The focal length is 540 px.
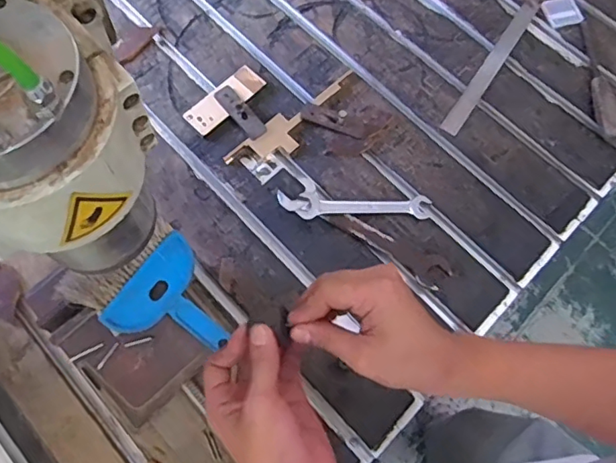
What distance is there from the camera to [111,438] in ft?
2.165

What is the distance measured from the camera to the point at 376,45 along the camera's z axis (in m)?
0.863

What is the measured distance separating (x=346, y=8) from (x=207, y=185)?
0.391 meters

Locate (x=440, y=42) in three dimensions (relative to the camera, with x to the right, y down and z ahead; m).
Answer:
(0.220, -0.316, 0.871)

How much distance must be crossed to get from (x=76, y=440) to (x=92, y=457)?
0.028m

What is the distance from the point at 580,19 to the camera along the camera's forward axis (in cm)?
89.7

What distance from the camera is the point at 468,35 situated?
87.9cm

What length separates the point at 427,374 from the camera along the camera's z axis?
0.387m

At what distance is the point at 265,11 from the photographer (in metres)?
0.868

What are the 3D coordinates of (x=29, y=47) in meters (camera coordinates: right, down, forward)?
(-0.145, -0.096, 0.265)

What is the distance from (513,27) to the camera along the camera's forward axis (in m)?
0.887

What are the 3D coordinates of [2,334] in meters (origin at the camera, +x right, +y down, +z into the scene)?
(-0.388, 0.128, 0.681)

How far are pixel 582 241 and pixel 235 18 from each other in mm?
1226

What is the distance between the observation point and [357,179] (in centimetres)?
78.9

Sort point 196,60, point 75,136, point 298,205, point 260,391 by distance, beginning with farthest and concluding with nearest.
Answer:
point 196,60 > point 298,205 > point 260,391 > point 75,136

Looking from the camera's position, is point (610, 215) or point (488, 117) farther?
point (610, 215)

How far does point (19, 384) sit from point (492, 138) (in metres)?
0.735

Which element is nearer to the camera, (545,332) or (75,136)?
(75,136)

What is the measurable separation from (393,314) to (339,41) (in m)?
0.604

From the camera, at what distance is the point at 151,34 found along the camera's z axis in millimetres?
840

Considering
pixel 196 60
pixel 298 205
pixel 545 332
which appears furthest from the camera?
pixel 545 332

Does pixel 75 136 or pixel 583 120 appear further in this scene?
pixel 583 120

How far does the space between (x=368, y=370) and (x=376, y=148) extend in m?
0.475
